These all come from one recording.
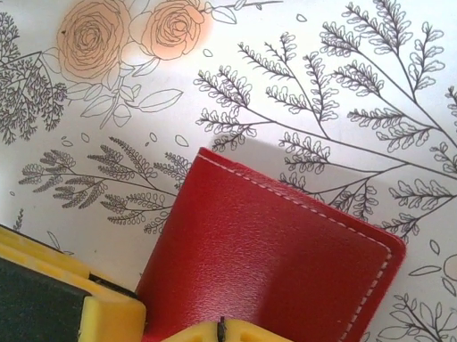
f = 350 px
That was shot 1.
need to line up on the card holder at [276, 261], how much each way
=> right 0.017 metres, up 0.012 metres
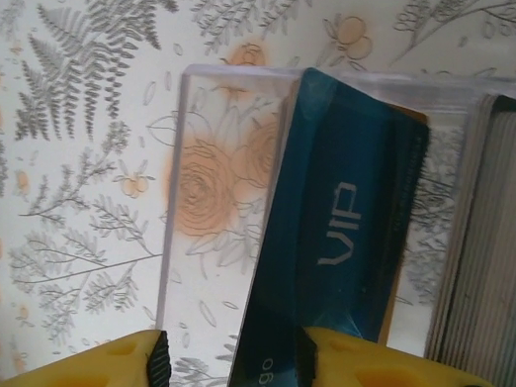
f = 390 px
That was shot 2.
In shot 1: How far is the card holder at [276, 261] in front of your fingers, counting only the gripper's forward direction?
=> 0.018 metres
